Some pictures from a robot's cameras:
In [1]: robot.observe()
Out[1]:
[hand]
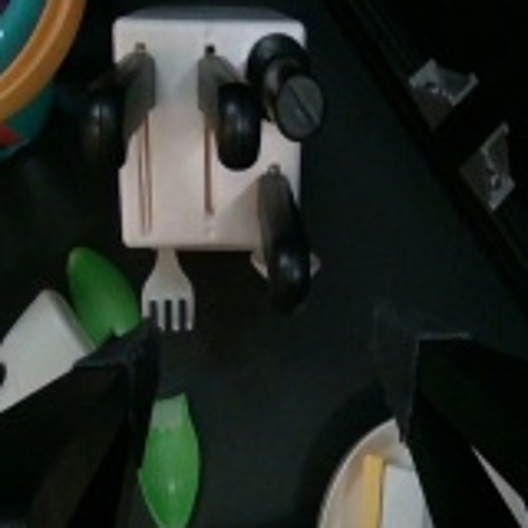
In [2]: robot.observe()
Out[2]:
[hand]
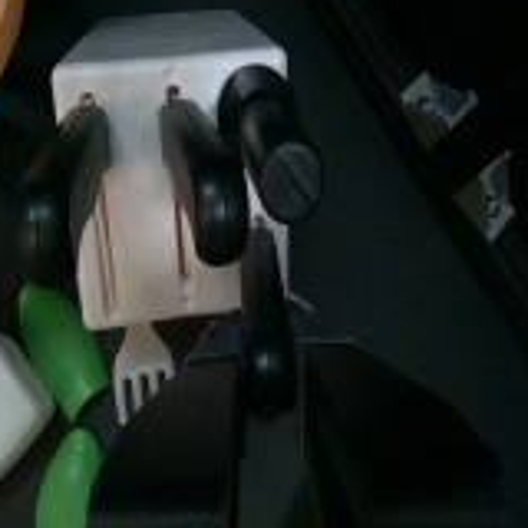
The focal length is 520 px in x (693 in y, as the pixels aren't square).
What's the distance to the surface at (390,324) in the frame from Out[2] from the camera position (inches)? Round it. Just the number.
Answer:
11
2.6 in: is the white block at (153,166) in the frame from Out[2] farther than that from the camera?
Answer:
Yes.
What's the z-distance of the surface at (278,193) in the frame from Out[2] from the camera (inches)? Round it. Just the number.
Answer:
4
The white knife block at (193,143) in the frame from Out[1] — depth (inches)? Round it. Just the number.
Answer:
8
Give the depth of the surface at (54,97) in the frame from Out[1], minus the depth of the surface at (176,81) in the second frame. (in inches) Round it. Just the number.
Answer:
6
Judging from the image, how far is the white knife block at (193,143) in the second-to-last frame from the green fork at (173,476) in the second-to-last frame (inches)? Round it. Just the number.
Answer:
6
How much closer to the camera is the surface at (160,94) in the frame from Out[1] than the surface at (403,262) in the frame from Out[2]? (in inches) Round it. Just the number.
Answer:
4
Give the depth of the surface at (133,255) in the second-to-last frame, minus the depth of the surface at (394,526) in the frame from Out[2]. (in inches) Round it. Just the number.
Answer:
9
